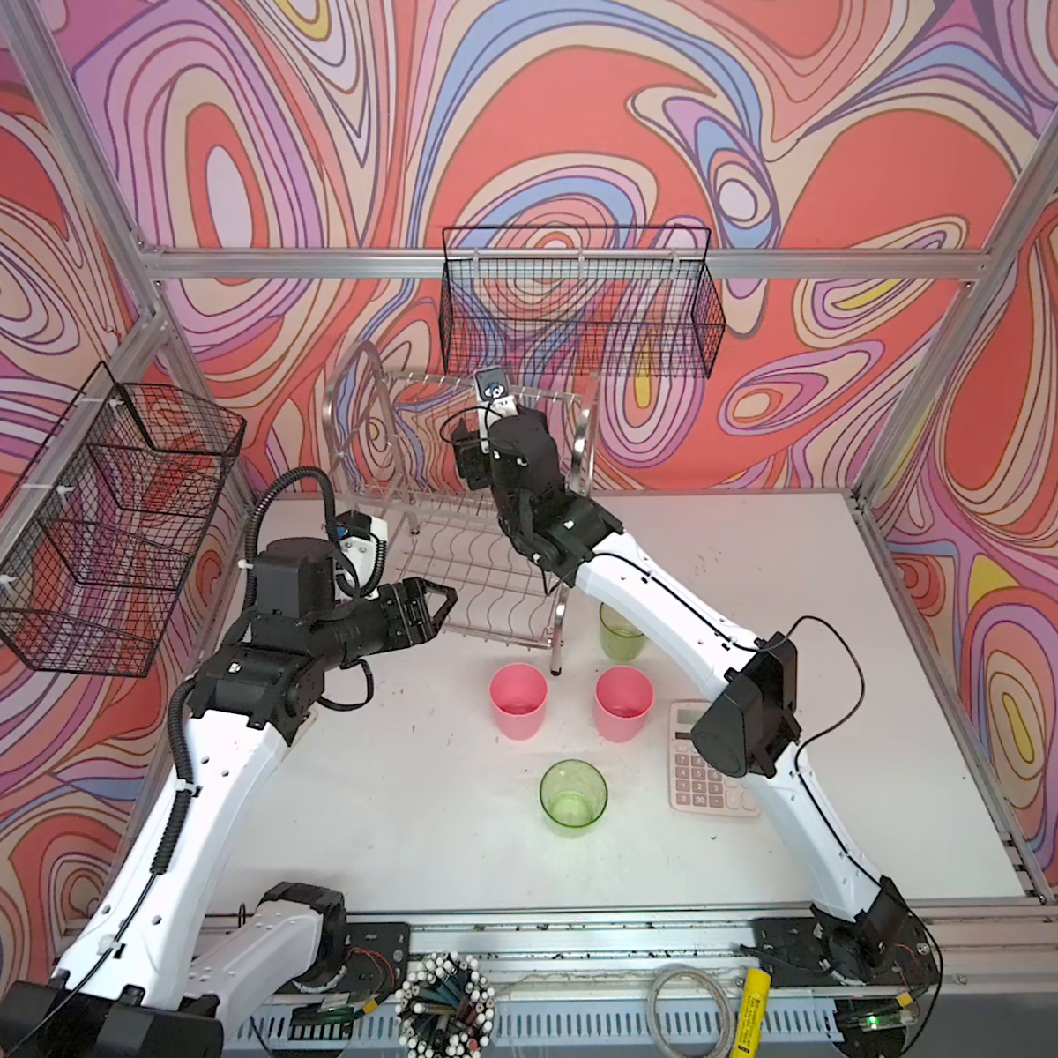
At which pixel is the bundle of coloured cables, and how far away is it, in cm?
(445, 992), 60.1 cm
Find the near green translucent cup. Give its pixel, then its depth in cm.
(574, 791), 86.0 cm
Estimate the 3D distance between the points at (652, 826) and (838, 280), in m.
0.84
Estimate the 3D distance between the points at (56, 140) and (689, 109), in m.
0.78
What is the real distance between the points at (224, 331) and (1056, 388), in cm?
117.5
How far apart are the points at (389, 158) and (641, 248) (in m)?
0.37
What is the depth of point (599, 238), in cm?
93.8
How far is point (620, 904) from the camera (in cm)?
79.6
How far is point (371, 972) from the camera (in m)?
0.73
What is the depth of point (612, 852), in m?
0.83
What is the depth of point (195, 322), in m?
1.00
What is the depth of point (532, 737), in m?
0.92
